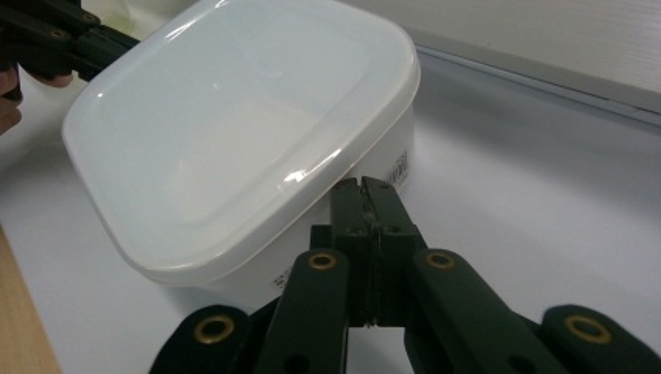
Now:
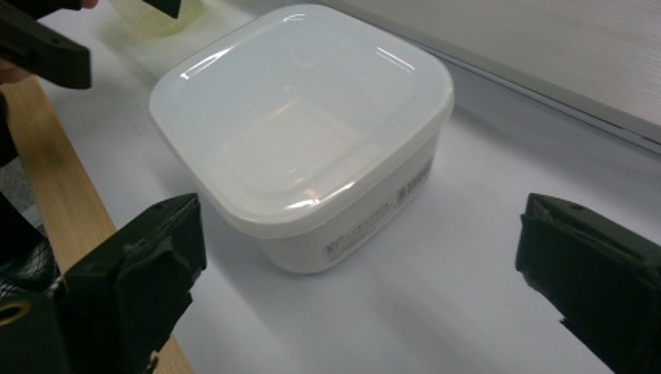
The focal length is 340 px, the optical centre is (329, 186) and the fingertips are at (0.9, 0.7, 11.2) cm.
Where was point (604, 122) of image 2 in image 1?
[586, 95]
